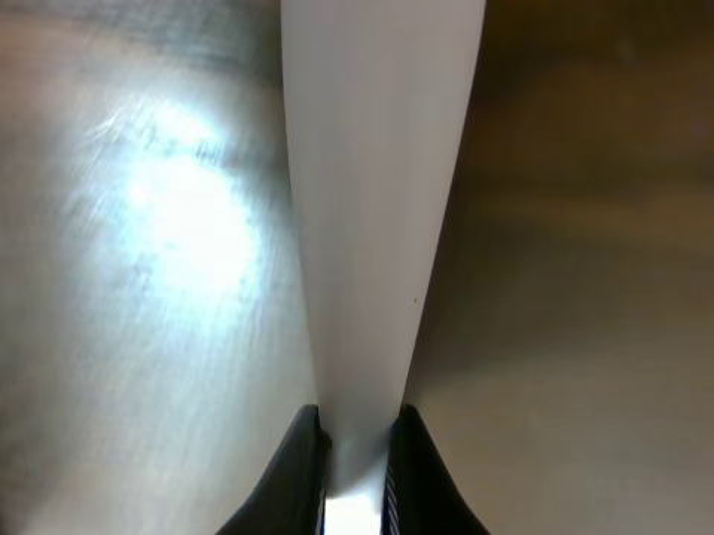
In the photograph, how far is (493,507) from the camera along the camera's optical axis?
0.14 meters

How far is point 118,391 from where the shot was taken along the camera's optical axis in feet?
0.35

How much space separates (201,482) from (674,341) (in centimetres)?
11.9

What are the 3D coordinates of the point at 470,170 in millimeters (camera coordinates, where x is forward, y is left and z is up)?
(74, -17, 15)

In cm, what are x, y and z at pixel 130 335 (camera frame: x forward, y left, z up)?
(9.6, 4.6, -1.4)

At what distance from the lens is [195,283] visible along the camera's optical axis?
0.289 ft

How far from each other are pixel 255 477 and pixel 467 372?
0.07 metres

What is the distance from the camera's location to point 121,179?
0.07 meters

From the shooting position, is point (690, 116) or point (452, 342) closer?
point (690, 116)

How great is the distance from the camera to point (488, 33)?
0.06m

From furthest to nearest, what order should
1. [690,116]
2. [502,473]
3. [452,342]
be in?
[502,473] → [452,342] → [690,116]

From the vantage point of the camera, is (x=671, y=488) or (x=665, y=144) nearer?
(x=665, y=144)

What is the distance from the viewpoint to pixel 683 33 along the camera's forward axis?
0.06 metres

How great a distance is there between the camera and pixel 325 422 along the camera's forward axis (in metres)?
0.09

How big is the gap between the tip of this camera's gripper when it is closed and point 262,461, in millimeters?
40

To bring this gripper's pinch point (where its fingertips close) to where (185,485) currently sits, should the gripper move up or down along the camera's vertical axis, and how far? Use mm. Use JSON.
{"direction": "down", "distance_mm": 25}

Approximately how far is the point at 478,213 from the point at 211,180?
4.3 centimetres

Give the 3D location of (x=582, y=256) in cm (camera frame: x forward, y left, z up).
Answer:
(8.4, -3.9, 0.2)

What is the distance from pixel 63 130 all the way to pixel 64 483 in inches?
4.22

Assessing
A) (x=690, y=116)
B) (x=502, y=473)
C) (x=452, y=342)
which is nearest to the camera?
(x=690, y=116)

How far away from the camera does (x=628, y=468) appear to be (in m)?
0.12

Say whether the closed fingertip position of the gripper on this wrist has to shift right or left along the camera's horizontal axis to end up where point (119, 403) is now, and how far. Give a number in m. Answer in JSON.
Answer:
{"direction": "left", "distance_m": 0.053}

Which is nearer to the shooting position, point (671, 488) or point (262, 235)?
point (262, 235)

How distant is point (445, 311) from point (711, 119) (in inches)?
1.99

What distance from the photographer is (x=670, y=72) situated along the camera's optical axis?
0.213ft

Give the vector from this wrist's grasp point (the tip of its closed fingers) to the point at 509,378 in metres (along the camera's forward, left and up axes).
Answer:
(0.008, -0.034, 0.011)
